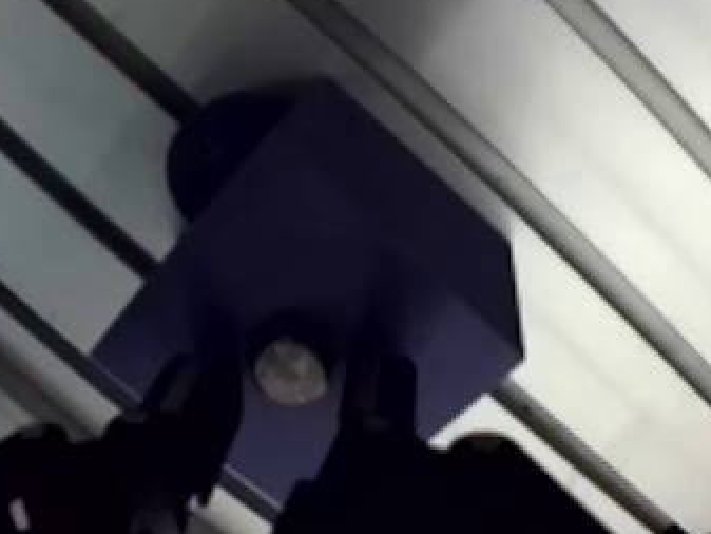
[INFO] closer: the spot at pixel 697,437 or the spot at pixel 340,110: The spot at pixel 340,110
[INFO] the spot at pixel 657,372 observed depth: 25 cm
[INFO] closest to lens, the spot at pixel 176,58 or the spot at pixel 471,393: The spot at pixel 471,393
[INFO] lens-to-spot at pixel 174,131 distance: 24 cm
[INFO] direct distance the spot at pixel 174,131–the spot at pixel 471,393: 12 cm
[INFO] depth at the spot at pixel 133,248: 26 cm
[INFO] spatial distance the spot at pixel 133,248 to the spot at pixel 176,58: 7 cm
